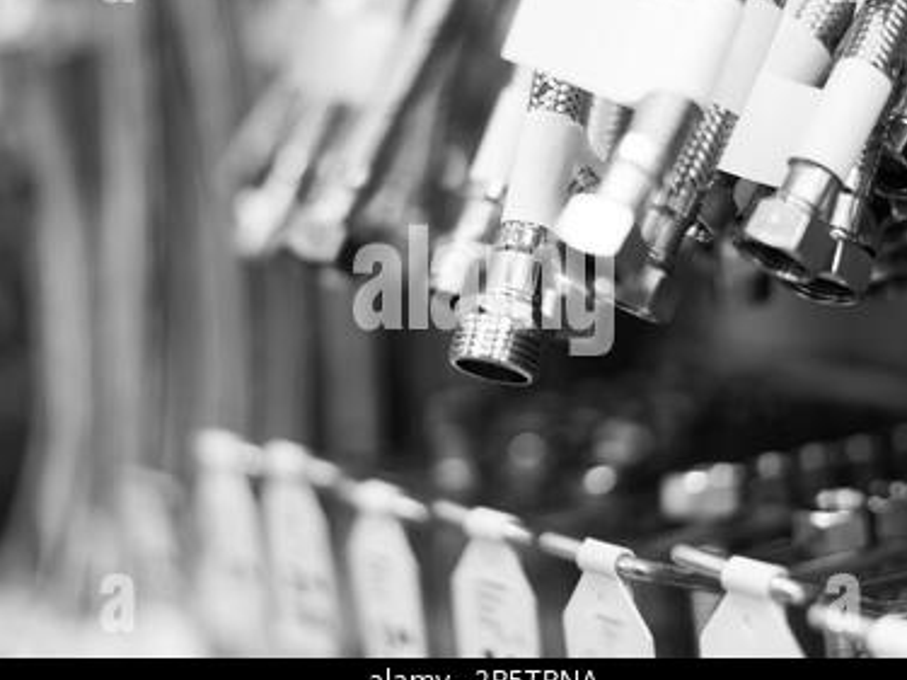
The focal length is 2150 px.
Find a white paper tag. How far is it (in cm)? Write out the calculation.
Pixel: (620, 32)
Endpoints: (516, 18), (726, 49)
Span in pixels = sqrt((726 - 516)**2 + (49 - 18)**2) = 212 px
True span ~ 5.9 cm
Depth = focal length * true span / span in pixels = 2150 * 5.9 / 212 = 59.8 cm
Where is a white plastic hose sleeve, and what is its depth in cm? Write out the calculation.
Pixel: (542, 168)
Endpoints: (526, 221), (559, 117)
Span in pixels = sqrt((559 - 526)**2 + (221 - 117)**2) = 109 px
True span ~ 3.1 cm
Depth = focal length * true span / span in pixels = 2150 * 3.1 / 109 = 61.1 cm
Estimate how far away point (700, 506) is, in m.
0.837
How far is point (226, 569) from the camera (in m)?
0.919
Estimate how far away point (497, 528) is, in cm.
72.1
